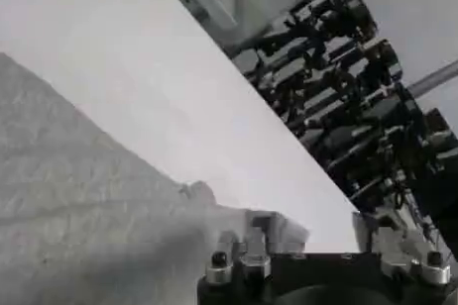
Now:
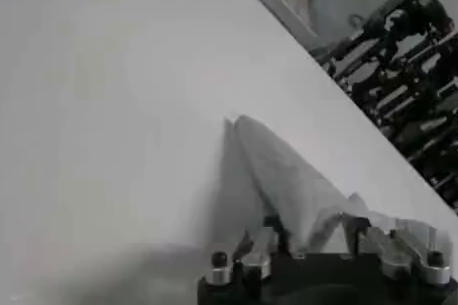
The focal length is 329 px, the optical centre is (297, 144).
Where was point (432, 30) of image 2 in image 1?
[358, 33]
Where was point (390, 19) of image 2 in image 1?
[320, 19]
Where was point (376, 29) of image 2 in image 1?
[304, 26]
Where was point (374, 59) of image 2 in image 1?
[300, 56]
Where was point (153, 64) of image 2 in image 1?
out of view
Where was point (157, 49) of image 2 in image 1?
out of view
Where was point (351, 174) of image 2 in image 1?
[227, 165]
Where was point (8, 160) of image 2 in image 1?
out of view
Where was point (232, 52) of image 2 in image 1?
out of view
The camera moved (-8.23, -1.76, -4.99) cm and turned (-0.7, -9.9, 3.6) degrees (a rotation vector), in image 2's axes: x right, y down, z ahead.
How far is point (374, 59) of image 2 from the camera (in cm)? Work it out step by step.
Match in image 1: (300, 56)
Lens distortion: small
Corrected for the turn = (300, 56) rotated by (0.7, 9.9, -3.6) degrees = (352, 48)
Parallax in x = 352 - 374 = -22 px
Pixels from centre = 352 - 297 = 55 px
Depth = (focal length × move right - pixels from centre × move ahead) / parallax = (329 × (-8.23) - 55 × (-4.99)) / (-22) = (-2707.67 - (-274.45)) / (-22) = -2433.22 / (-22) = 110.6 cm
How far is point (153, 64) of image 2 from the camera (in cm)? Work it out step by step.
Match in image 1: out of view, so can't triangulate
Depth by eye ≈ 23.7 cm
